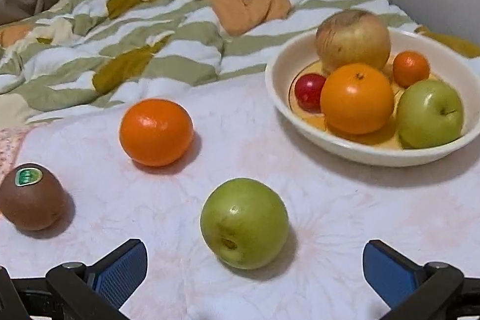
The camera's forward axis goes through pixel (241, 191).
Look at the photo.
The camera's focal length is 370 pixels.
**Question:** camera frame is x right, y down, z forward. where is the green apple, in mm?
**Answer:** -5, 35, 195

